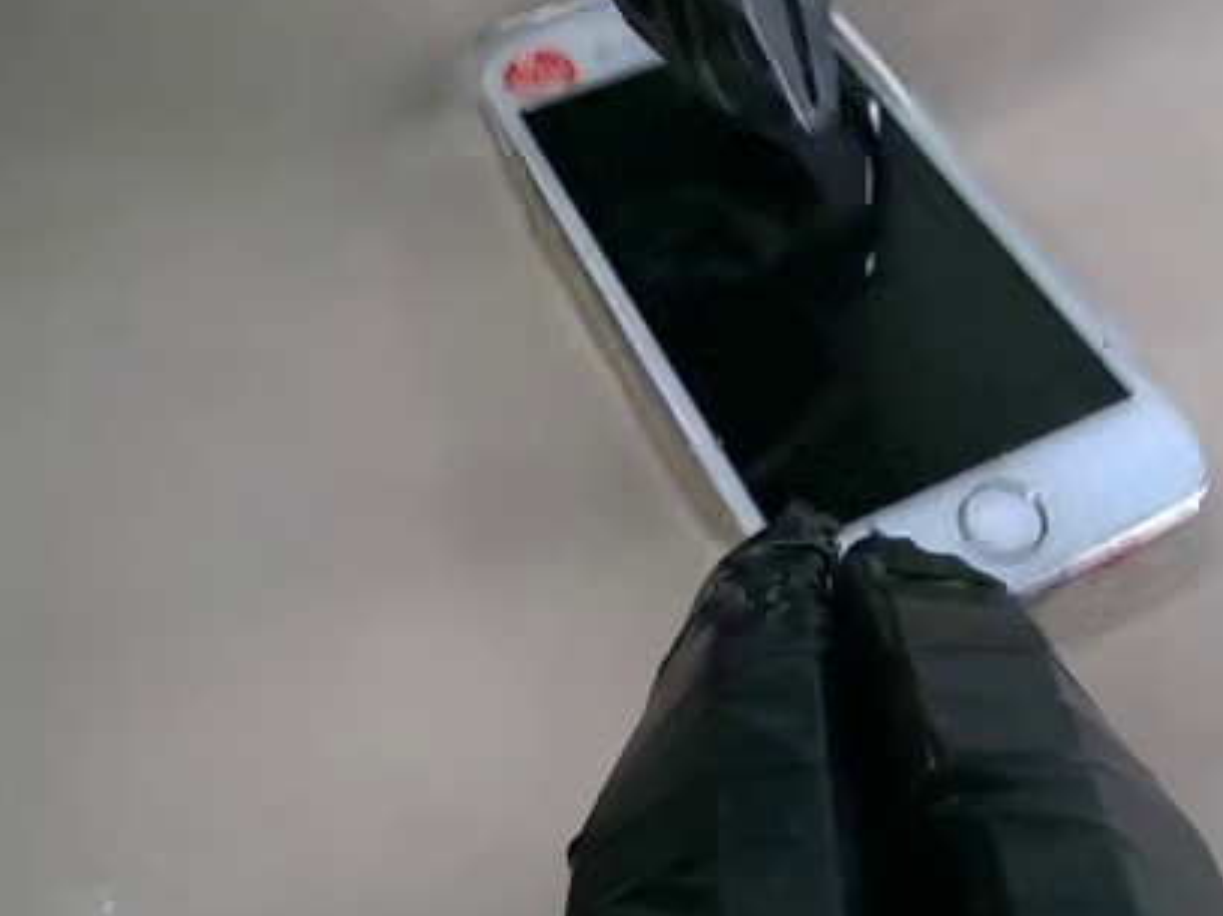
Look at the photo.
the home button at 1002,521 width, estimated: 10 mm
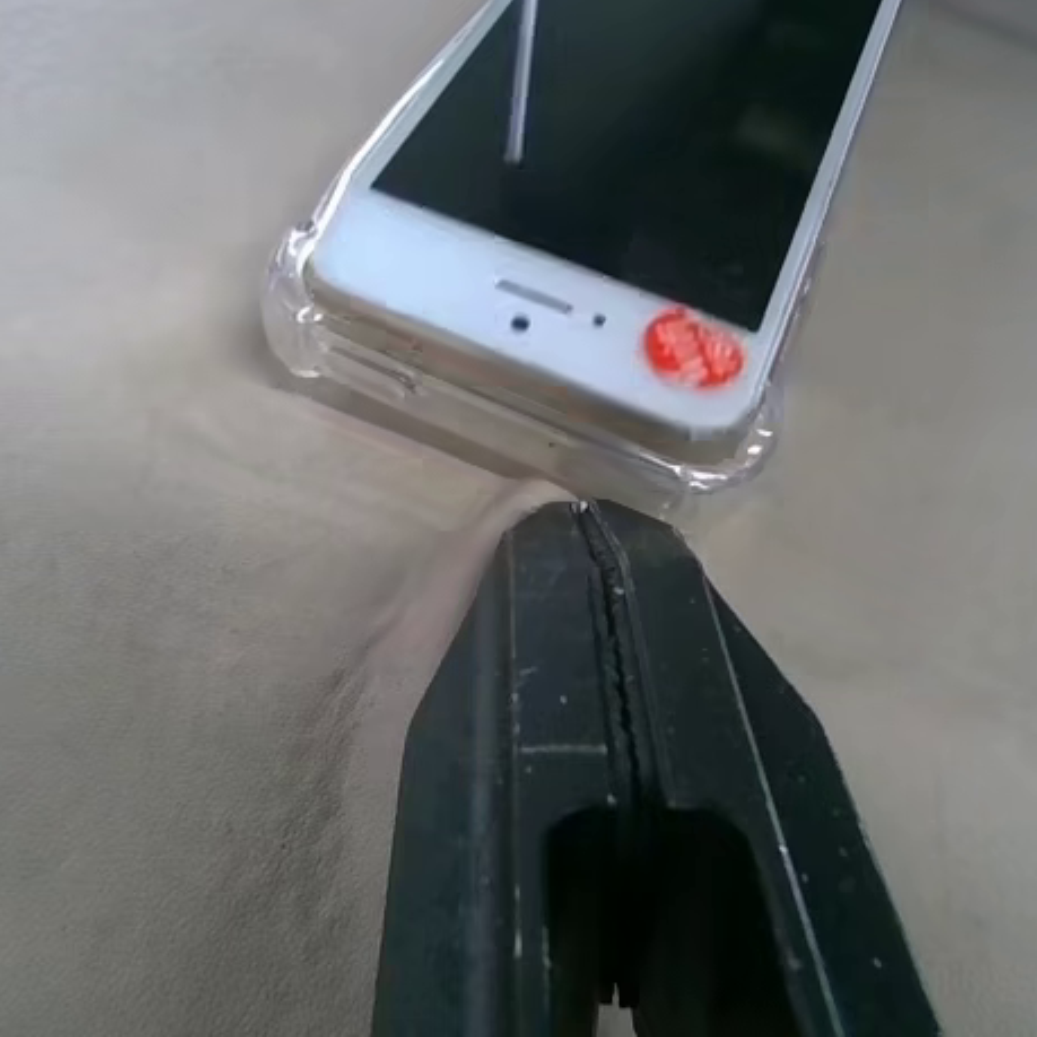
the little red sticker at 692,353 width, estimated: 12 mm
